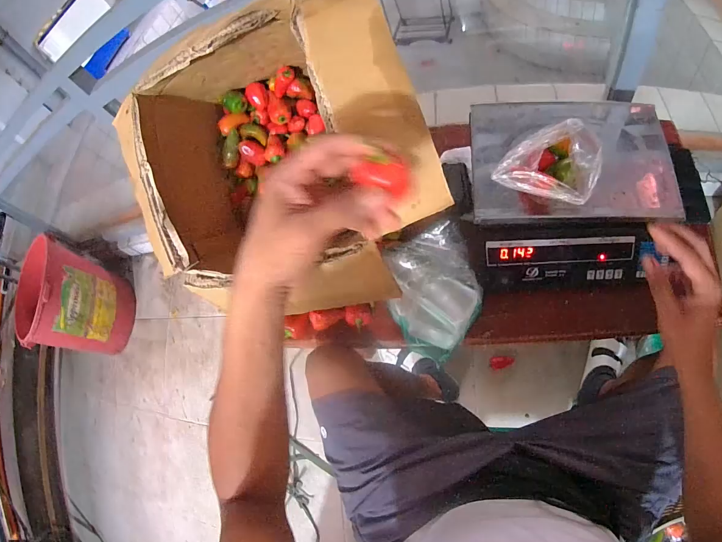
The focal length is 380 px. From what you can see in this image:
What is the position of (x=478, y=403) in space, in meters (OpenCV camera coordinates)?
(0.307, 0.361, 0.934)

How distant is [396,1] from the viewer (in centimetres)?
332.5

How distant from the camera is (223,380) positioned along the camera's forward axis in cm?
30.6

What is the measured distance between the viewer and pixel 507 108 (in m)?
0.558

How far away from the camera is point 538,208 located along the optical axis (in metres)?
0.504

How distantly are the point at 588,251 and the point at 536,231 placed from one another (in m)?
0.091

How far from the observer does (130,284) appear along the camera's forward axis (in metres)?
1.635

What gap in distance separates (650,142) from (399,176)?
1.609 feet

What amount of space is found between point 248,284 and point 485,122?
1.565ft

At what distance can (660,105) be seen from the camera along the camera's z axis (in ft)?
2.964

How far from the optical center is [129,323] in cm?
158.8

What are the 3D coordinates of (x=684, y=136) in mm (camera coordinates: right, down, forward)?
(1042, -467, 838)

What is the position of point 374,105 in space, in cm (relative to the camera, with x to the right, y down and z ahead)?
(0.8, -17.2, 36.6)

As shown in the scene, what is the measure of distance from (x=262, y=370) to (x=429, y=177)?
0.261 m

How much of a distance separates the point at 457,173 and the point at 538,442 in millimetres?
478

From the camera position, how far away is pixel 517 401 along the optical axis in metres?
0.901

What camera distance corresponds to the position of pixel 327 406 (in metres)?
0.544
